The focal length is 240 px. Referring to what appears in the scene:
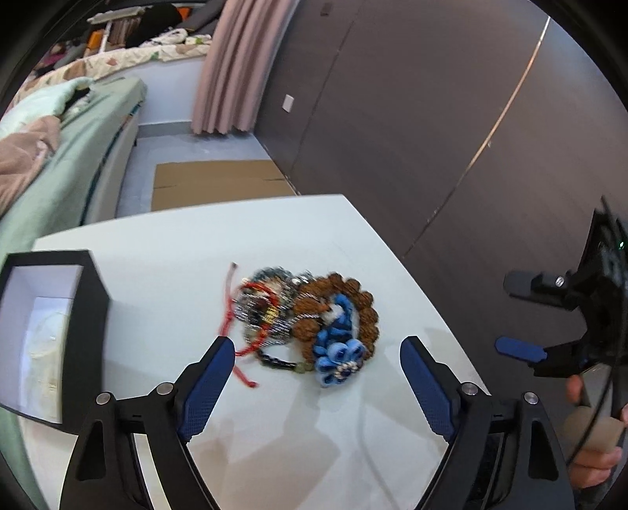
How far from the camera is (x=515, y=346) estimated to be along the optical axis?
0.539 feet

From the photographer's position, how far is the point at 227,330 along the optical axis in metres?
0.18

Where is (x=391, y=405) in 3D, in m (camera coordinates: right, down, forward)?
(0.064, 0.113, 0.176)

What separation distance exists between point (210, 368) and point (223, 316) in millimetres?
109

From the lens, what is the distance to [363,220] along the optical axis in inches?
13.06

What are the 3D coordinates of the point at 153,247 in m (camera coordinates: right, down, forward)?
(-0.157, -0.025, 0.195)

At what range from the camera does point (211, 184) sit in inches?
39.17

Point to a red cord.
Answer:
(231, 314)

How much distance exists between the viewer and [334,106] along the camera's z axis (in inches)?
31.81

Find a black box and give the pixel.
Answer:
(94, 314)

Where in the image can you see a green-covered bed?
(62, 157)

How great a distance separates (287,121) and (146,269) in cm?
122.9

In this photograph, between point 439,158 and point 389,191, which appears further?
point 389,191

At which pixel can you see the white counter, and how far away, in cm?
[165, 243], 20.2 cm

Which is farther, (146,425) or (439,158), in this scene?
(439,158)

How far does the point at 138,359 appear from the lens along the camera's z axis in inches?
5.22

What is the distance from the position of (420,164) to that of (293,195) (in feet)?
2.24

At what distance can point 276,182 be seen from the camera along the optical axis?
1165mm

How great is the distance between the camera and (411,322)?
0.792 ft

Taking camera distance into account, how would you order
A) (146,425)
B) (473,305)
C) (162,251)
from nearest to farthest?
(146,425) → (162,251) → (473,305)

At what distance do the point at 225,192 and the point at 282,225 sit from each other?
866mm
